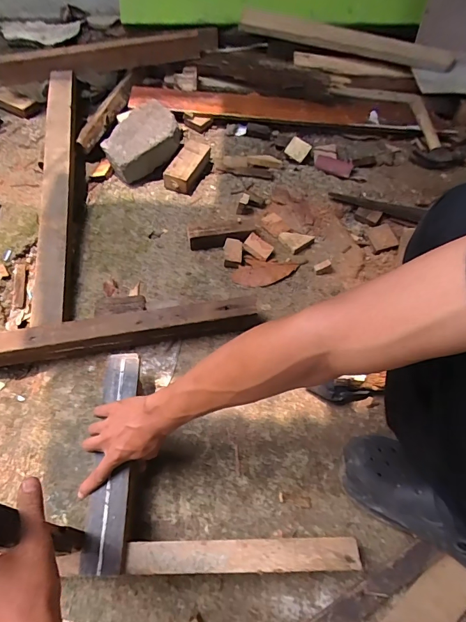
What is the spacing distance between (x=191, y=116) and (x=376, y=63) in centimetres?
59.5

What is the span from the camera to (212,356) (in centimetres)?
40.6

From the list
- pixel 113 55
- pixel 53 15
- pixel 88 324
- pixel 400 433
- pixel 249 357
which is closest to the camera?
pixel 249 357

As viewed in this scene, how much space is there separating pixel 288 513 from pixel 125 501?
24.7cm

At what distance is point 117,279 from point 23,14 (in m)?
1.19

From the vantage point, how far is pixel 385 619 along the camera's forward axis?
49.4 centimetres

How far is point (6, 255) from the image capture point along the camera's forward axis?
2.754 ft

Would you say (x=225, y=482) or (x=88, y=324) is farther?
(x=88, y=324)

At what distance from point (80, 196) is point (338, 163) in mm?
683

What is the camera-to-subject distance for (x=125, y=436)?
48.2 centimetres

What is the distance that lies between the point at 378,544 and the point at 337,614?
11.5 cm

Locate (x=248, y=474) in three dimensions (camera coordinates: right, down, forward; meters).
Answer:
(0.024, 0.264, 0.592)

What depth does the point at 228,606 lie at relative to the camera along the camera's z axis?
1.619 ft

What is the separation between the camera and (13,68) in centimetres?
102.4

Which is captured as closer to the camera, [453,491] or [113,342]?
[453,491]

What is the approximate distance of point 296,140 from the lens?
1.07 meters

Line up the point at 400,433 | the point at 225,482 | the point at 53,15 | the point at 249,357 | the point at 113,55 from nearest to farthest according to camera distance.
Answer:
1. the point at 249,357
2. the point at 400,433
3. the point at 225,482
4. the point at 113,55
5. the point at 53,15

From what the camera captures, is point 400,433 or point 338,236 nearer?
point 400,433

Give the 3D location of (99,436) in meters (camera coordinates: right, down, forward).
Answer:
(-0.185, 0.175, 0.505)

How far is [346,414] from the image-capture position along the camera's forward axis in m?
0.66

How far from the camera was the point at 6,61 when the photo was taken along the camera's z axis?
100.0 cm

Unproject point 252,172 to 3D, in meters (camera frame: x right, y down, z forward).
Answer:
(0.047, -0.348, 1.001)

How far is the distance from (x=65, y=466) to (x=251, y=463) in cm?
30.4
